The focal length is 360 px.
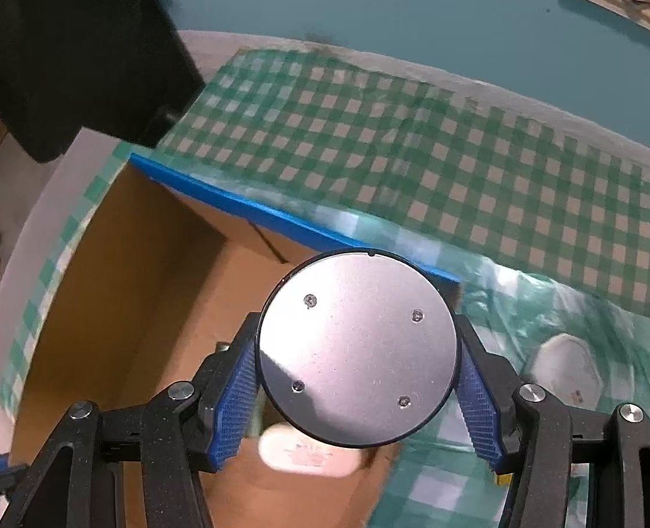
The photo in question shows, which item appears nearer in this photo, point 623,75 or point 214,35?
point 623,75

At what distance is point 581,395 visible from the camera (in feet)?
0.655

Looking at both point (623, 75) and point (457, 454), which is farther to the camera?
point (623, 75)

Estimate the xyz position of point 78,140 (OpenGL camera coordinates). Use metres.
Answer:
(-0.358, 0.163, -0.406)

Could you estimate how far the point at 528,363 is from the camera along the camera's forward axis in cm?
22.7

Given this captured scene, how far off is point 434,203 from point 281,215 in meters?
0.522

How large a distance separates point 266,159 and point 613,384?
0.733 metres

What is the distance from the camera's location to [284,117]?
0.790 m

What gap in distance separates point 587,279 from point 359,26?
28.04 inches

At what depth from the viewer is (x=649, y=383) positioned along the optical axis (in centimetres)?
20.0

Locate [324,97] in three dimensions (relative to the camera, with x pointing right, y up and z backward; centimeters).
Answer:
(-0.6, 38.6, -78.0)

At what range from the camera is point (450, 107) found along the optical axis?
68.3 centimetres

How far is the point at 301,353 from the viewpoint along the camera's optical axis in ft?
0.344

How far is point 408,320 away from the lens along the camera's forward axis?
0.103 m

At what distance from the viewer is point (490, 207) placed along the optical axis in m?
0.627

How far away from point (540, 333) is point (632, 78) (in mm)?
581

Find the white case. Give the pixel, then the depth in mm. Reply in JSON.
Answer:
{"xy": [308, 455], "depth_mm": 218}

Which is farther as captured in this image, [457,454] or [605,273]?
[605,273]
